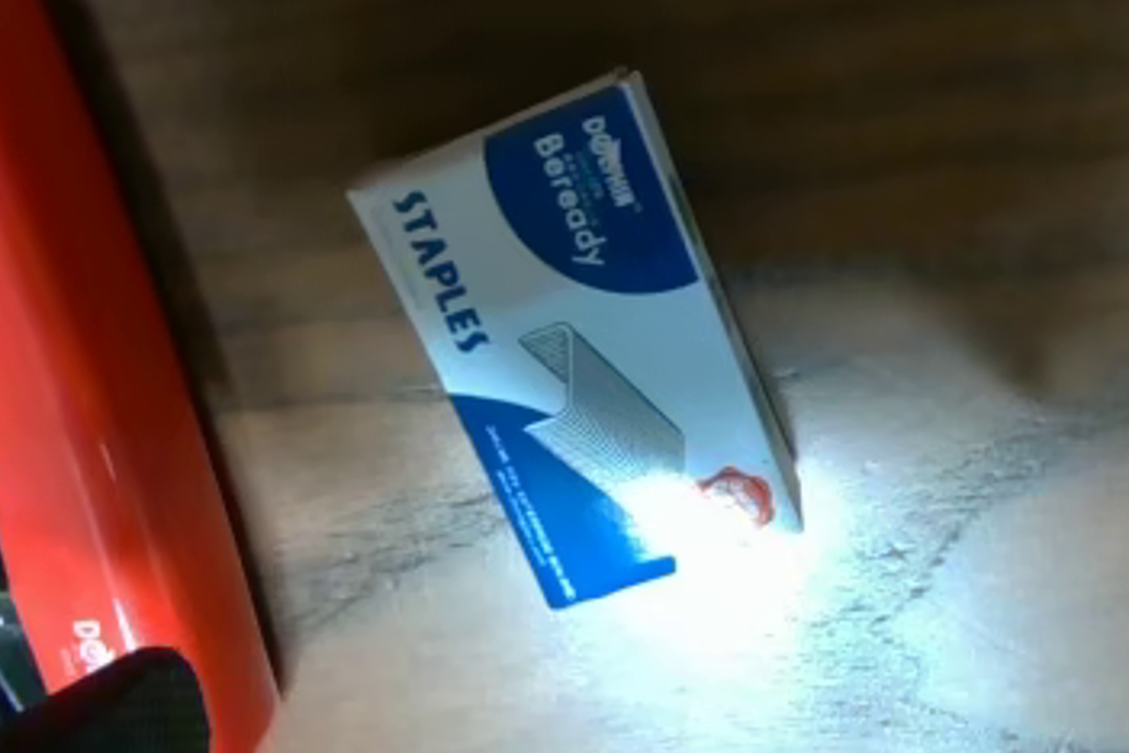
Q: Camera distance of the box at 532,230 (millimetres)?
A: About 102 millimetres from the camera.
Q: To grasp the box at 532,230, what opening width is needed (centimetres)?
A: It measures about 2.9 centimetres.
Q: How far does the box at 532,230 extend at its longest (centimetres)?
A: 4.9 centimetres or so.
